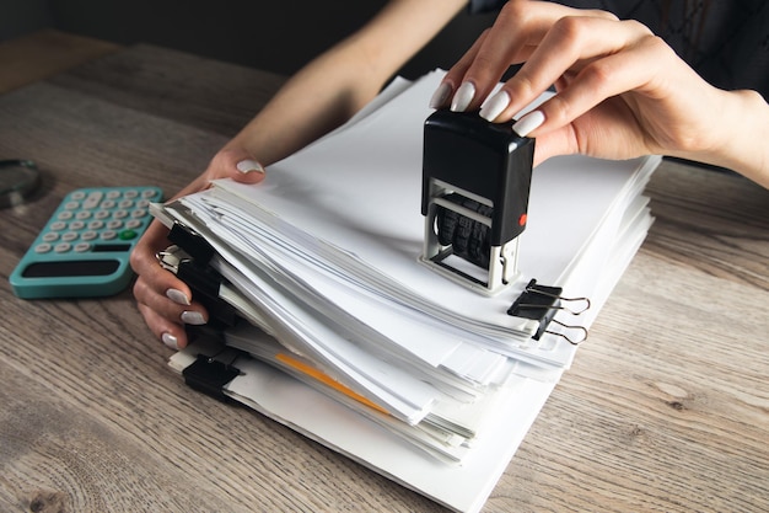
<question>Estimate how far from the lens the calculator near (86, 244) is. [cm] Roughly is fine. Number only.</question>
<answer>61</answer>
